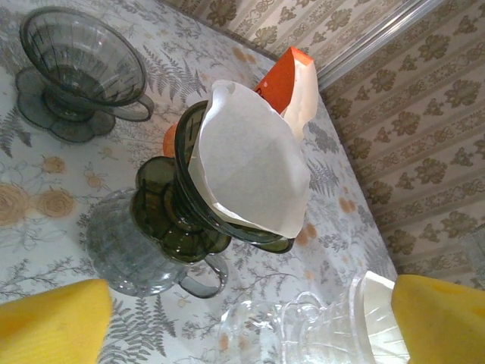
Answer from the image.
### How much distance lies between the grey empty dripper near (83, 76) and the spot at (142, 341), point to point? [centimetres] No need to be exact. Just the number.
27

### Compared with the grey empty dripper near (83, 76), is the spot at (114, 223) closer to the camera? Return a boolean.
true

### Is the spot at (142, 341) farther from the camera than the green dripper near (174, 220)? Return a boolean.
true

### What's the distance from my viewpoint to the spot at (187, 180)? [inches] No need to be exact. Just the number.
6

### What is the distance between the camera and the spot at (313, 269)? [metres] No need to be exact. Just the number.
0.50

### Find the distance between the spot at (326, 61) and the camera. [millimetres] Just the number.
885

